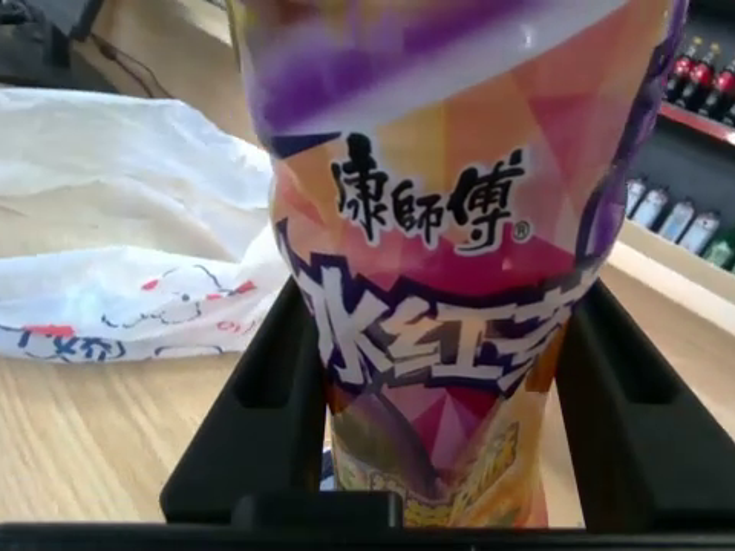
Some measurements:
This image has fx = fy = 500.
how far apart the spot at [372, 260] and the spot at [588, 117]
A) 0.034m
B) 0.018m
A) 0.034m
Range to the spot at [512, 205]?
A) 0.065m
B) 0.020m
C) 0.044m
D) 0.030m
A) 0.065m
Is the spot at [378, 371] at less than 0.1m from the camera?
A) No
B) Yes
B) Yes
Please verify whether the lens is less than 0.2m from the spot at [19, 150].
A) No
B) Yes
A) No
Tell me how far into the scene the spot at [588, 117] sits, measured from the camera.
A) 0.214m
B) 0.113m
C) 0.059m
C) 0.059m
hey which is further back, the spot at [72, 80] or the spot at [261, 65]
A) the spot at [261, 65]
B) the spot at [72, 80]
B) the spot at [72, 80]
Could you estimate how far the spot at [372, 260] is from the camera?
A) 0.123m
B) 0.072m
B) 0.072m
